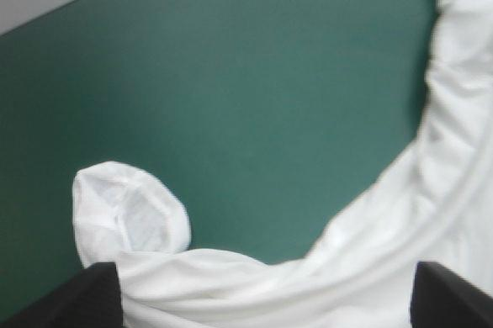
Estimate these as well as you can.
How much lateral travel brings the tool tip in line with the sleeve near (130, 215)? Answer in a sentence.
The lateral shift required before the jaws line up with the sleeve near (130, 215) is 11.4cm left.
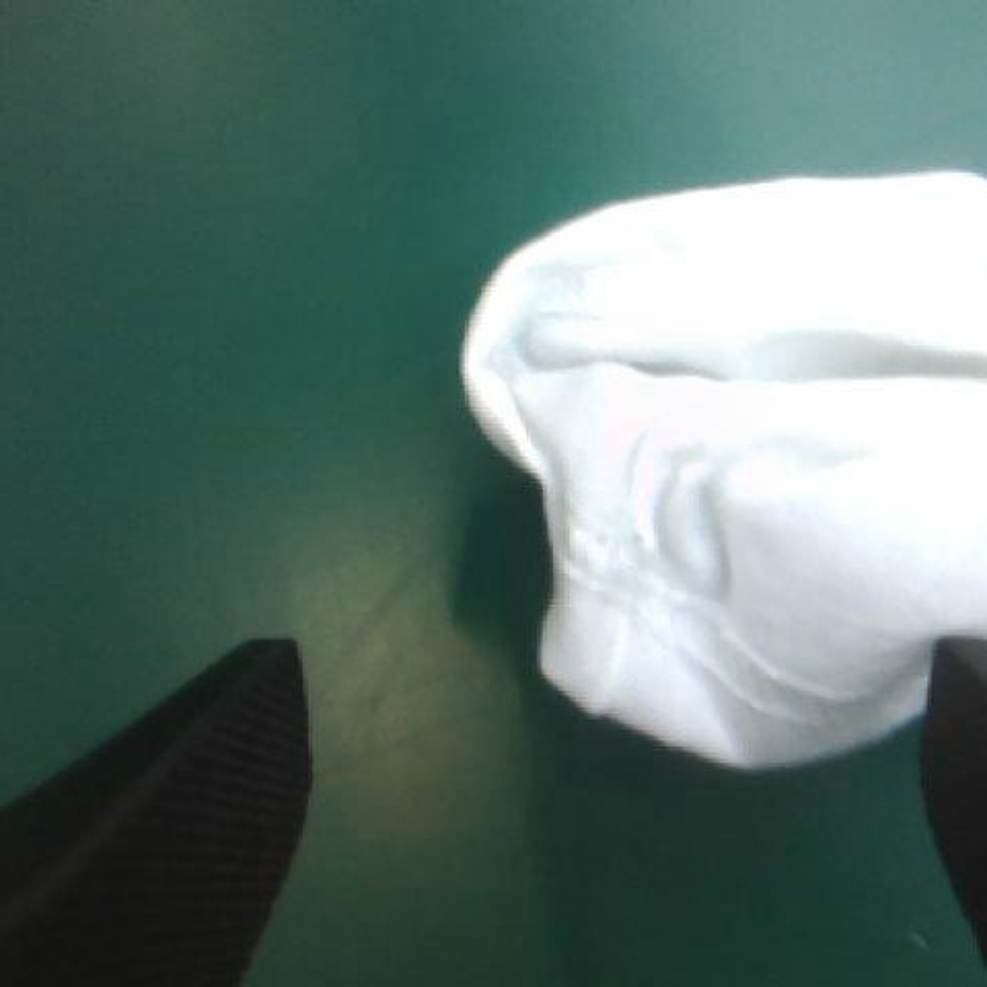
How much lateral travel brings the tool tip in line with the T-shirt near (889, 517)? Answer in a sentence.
The lateral shift required before the jaws line up with the T-shirt near (889, 517) is 3.0cm right.
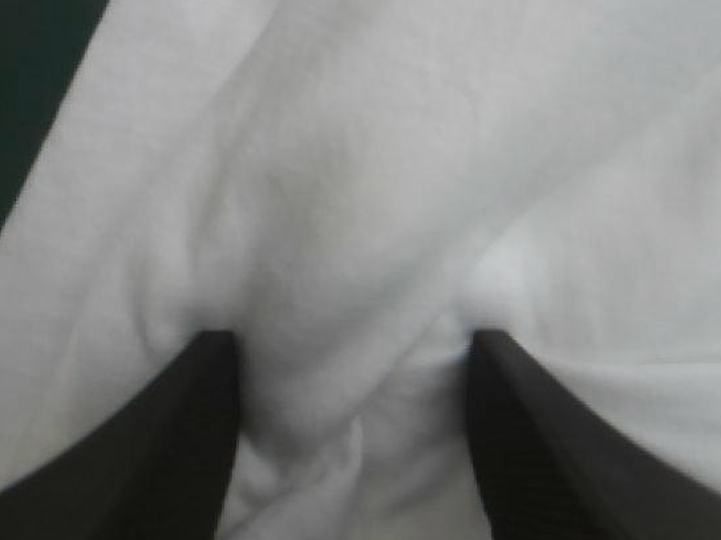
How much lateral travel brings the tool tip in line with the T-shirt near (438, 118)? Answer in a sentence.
The lateral shift required before the jaws line up with the T-shirt near (438, 118) is 1.3cm right.
